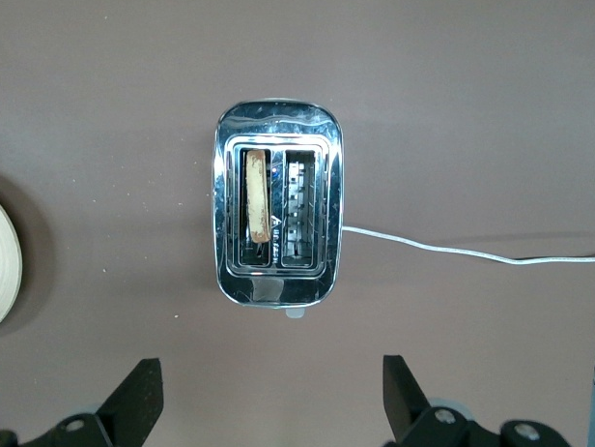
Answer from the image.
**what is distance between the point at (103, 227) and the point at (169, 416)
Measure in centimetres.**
35.8 centimetres.

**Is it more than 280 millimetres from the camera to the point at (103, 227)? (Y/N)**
Y.

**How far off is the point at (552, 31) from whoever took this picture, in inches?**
23.1 inches.

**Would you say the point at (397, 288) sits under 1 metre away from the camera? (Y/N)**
Y.

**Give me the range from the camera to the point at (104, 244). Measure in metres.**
0.625 metres.

